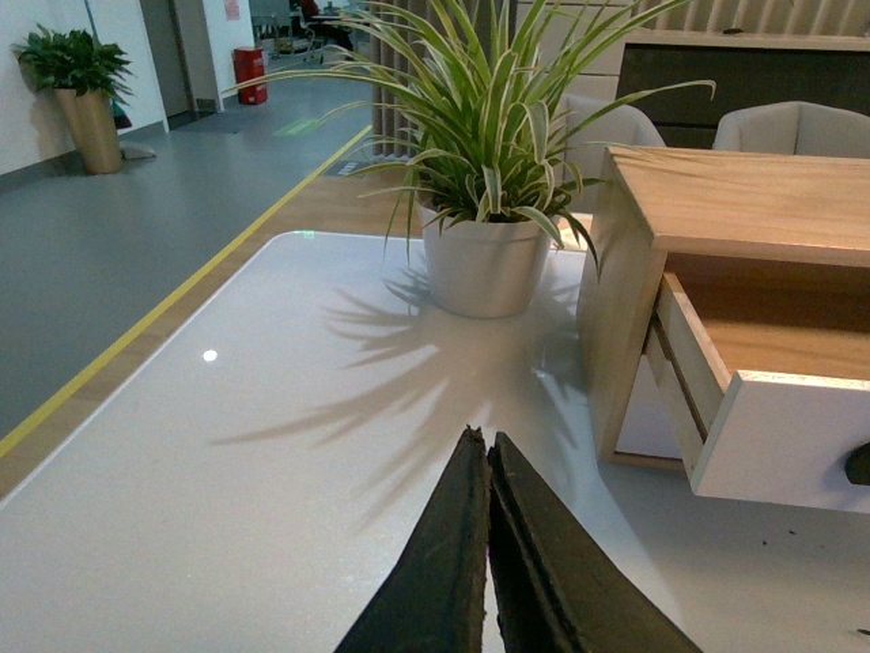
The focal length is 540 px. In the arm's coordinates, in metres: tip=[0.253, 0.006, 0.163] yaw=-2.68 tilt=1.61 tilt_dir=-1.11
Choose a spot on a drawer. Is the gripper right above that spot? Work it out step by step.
Drawer: pixel (780, 436)
Going straight down, the gripper lands: below the image
Error right in the image ~ 0.160 m
Error up in the image ~ 0.124 m
Image right, in the arm's axes = (cos(yaw), sin(yaw)) = (cos(-2.68), sin(-2.68)) = (-0.895, -0.445)
Image up, in the arm's axes = (-sin(yaw), cos(yaw)) = (0.445, -0.895)
Move = error right * image right + error up * image up = 0.160 * (-0.895, -0.445) + 0.124 * (0.445, -0.895) = (-0.088, -0.182) m
Target = tip + move = (0.253, 0.006) + (-0.088, -0.182) = (0.165, -0.176) m
Length of the move = sqrt((-0.088)**2 + (-0.182)**2) = 0.202 m
Lined up (within 0.02 m)? 0.202 >= 0.02, so no
